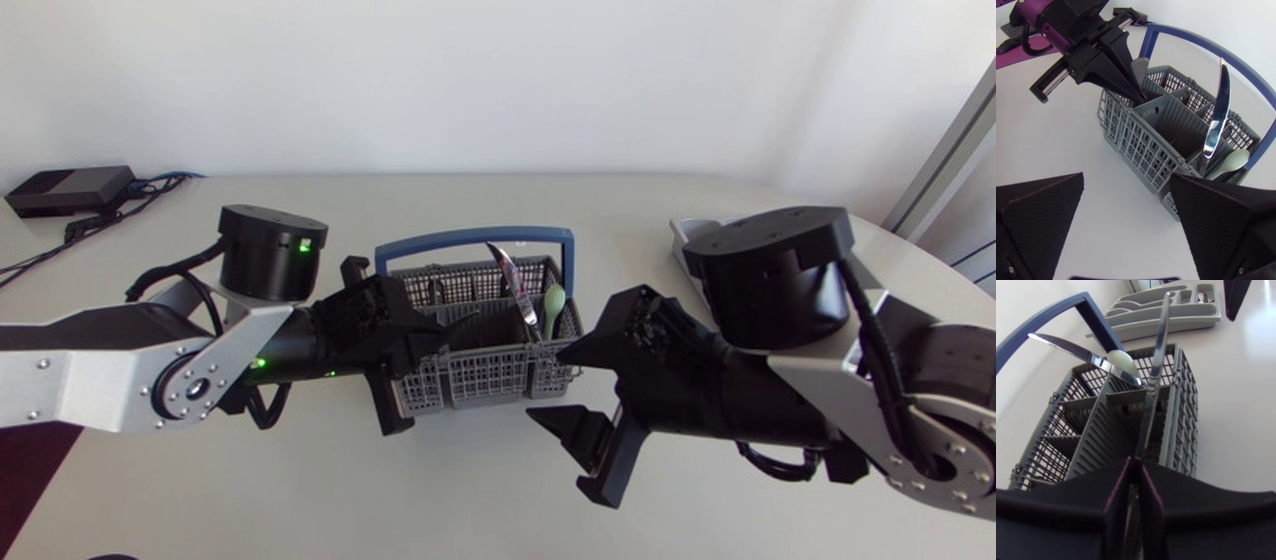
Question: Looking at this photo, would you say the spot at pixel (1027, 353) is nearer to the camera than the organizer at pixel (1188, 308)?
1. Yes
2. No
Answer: 2. No

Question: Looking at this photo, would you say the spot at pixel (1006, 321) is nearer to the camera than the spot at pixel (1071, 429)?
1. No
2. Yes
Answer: 1. No

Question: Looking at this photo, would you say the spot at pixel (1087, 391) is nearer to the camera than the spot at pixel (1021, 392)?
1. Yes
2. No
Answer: 1. Yes

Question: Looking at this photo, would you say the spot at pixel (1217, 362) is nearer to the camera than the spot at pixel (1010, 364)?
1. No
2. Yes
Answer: 2. Yes

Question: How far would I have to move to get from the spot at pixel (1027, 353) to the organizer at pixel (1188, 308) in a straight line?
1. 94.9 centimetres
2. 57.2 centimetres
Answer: 2. 57.2 centimetres

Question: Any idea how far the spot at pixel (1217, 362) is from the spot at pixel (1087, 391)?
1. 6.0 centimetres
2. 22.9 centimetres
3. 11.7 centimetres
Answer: 2. 22.9 centimetres

